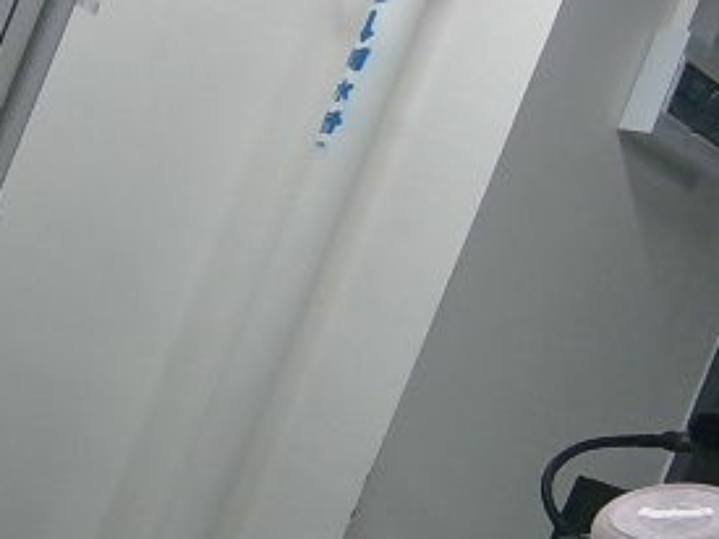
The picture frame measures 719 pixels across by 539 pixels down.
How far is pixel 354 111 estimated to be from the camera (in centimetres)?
281.6

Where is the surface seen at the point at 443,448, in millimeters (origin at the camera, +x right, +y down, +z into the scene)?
(182, 392, 2675)

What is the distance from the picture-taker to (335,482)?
260.1cm

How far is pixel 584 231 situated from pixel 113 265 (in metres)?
1.076

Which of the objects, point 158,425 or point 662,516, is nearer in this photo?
point 662,516

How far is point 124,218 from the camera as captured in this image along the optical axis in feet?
9.085

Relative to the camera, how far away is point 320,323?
9.151 ft

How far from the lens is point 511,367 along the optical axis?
9.039 feet

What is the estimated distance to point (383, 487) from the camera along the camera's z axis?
2.587 metres

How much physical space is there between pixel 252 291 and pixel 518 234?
645 mm

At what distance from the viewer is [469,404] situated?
2.695 m

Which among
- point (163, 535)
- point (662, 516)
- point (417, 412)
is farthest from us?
point (163, 535)

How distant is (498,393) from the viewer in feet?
9.015

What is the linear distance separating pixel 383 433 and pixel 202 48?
3.222 ft

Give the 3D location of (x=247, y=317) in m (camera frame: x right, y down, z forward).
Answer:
(-0.265, 0.114, 2.854)

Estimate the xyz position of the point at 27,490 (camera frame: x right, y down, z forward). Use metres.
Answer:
(-0.765, 0.510, 2.736)

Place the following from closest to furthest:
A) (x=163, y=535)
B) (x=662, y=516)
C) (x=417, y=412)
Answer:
(x=662, y=516) → (x=417, y=412) → (x=163, y=535)

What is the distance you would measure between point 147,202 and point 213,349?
0.390m

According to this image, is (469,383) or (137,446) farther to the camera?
(137,446)

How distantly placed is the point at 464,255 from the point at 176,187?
70.8cm

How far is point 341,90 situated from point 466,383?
0.738 m

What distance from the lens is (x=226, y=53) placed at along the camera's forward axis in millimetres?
2849
